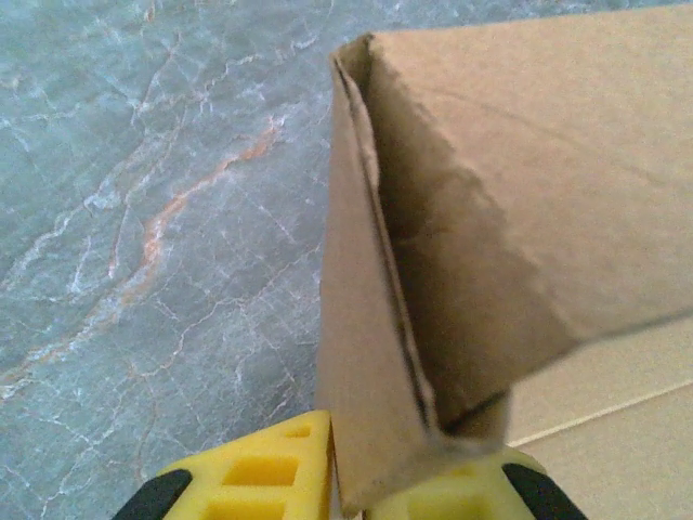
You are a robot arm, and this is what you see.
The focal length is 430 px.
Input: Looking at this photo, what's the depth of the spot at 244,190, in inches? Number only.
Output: 7.3
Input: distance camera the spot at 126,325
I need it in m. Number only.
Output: 0.161
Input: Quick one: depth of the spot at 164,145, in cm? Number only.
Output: 18.6
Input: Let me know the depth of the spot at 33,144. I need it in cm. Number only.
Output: 17.6
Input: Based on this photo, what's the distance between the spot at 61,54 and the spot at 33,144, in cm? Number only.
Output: 4.7
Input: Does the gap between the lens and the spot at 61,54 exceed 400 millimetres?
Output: no
